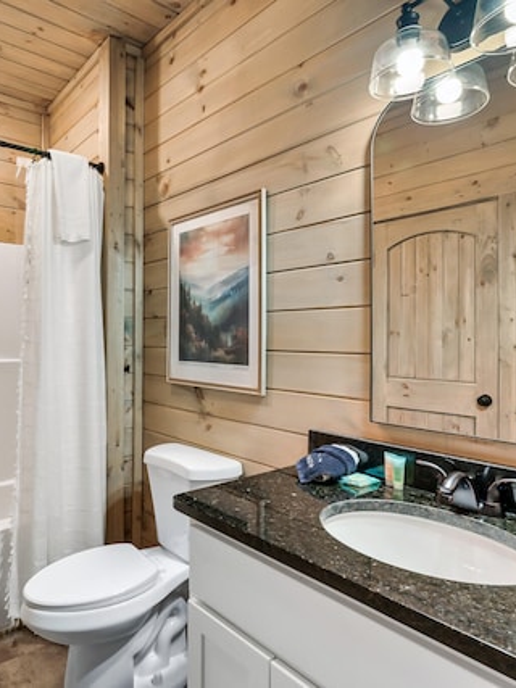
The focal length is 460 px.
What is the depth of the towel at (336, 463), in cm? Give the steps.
Opposite edges: (295, 468), (368, 456)
Physical size ~ 19.2 cm
Size in the image = sqrt((368 - 295)**2 + (468 - 456)**2) = 74 px
Depth = focal length * physical size / size in the image = 460 * 19.2 / 74 = 119.4 cm
